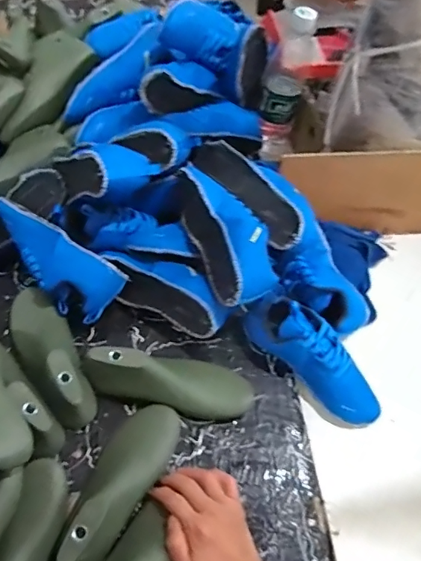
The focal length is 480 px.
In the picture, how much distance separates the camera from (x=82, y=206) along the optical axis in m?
0.681

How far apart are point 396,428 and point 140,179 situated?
47.7 centimetres

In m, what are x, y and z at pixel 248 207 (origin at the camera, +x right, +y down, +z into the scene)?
(0.047, -0.096, 0.652)

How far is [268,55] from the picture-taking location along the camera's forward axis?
802 mm

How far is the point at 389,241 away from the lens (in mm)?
840

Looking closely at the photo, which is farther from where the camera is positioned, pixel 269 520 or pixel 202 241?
pixel 202 241

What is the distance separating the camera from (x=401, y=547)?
0.574 meters

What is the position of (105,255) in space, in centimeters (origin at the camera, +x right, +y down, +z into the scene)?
(-14.7, -3.4, 65.3)

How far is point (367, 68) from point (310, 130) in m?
0.200

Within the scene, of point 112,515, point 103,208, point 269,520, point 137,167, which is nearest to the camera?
point 112,515

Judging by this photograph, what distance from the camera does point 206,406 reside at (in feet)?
1.908

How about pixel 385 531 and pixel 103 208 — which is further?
pixel 103 208

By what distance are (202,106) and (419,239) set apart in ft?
1.380

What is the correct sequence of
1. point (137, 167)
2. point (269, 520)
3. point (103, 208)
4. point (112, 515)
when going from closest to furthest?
point (112, 515) → point (269, 520) → point (137, 167) → point (103, 208)

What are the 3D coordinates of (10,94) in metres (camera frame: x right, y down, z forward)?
(-0.314, -0.290, 0.735)

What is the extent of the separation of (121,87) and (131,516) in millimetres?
638

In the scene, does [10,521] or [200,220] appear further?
[200,220]

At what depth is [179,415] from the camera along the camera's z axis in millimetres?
591

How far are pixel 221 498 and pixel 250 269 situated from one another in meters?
0.262

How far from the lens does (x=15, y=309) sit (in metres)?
0.635

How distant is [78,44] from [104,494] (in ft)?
2.290

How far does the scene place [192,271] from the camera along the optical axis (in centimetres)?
63.6

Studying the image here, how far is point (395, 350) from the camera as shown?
75.2 cm
